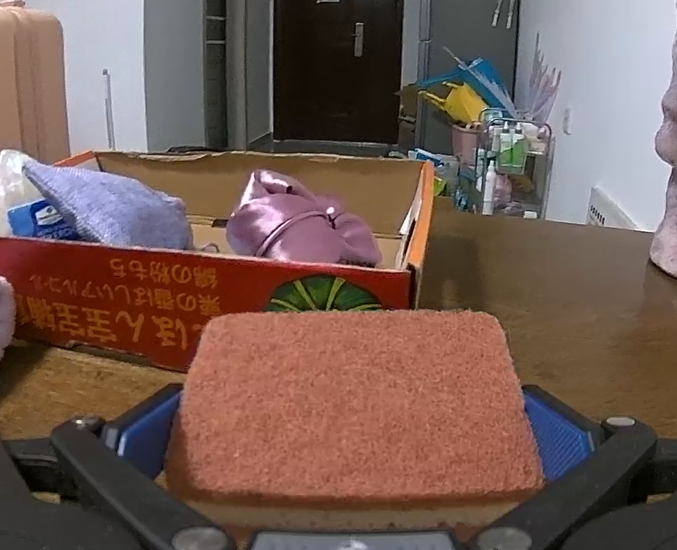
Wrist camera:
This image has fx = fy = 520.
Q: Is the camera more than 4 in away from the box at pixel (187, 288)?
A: Yes.
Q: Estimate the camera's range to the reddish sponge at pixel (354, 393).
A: I'd say 5.1 in.
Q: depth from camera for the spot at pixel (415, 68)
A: The camera is 172.3 in from the spot at pixel (415, 68).
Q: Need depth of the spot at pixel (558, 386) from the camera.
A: Its depth is about 9.9 in.
